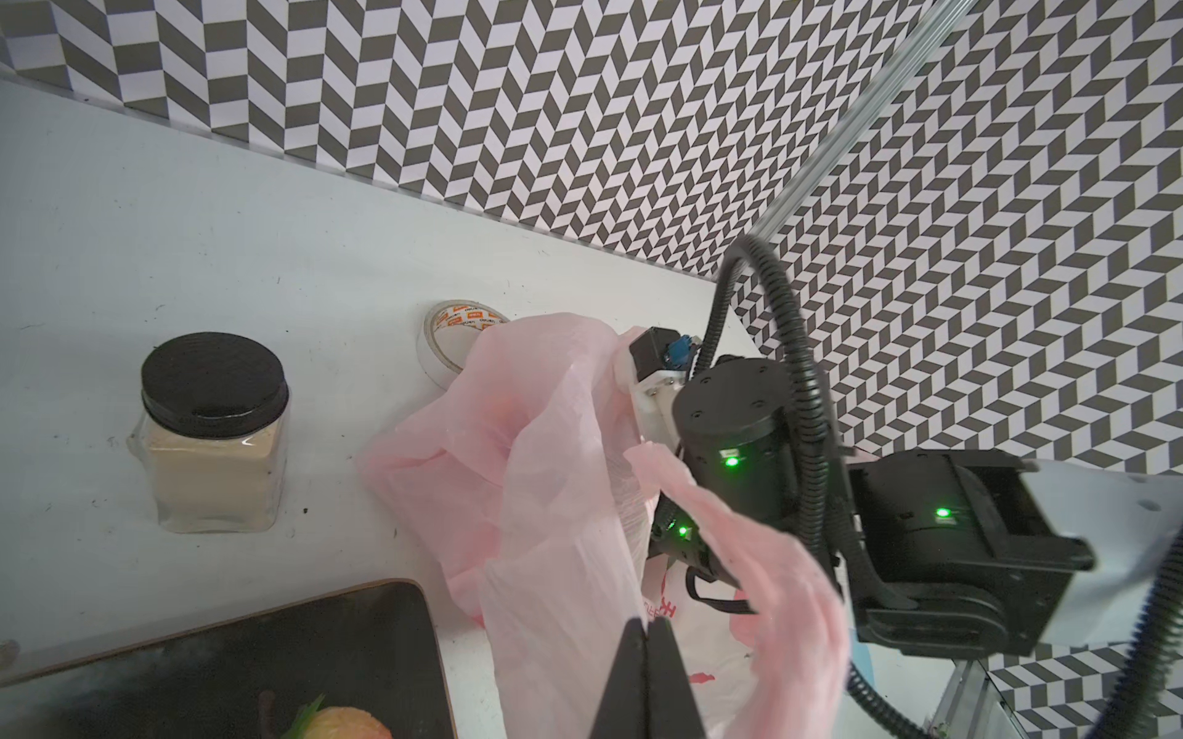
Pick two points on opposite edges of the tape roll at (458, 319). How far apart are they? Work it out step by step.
True span ≈ 8.1 cm
Edge pixels: (422, 366), (479, 303)
Span in pixels = √((479 − 422)² + (366 − 303)²) = 85 px
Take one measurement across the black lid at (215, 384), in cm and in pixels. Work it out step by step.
True span ≈ 4.3 cm
Edge pixels: (215, 332), (215, 438)
Span in pixels = 438 − 332 = 106 px
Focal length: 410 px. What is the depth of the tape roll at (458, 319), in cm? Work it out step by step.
Distance from the camera = focal length × true span ÷ span in pixels = 410 × 8.1 ÷ 85 = 39.1 cm
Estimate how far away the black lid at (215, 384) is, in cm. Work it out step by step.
Distance from the camera = focal length × true span ÷ span in pixels = 410 × 4.3 ÷ 106 = 16.6 cm
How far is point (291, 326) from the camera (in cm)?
30.8
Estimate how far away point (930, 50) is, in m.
0.600
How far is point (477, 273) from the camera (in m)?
0.443
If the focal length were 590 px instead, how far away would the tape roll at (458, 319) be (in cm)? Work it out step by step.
Distance from the camera = focal length × true span ÷ span in pixels = 590 × 8.1 ÷ 85 = 56.2 cm
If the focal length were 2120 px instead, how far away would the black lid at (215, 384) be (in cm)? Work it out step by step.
Distance from the camera = focal length × true span ÷ span in pixels = 2120 × 4.3 ÷ 106 = 86.0 cm
